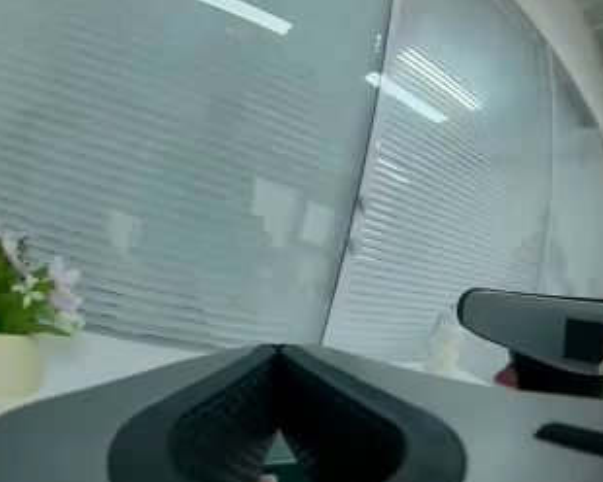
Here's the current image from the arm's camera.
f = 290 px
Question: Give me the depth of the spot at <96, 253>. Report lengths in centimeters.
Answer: 46.7 centimeters

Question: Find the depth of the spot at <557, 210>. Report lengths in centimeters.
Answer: 126.2 centimeters

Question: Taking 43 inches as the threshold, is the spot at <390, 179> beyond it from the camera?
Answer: No

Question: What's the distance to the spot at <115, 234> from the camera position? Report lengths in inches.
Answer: 18.8 inches

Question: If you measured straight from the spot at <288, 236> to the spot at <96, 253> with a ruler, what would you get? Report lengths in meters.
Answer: 0.382 meters

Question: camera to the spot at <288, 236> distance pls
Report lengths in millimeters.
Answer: 627 millimeters

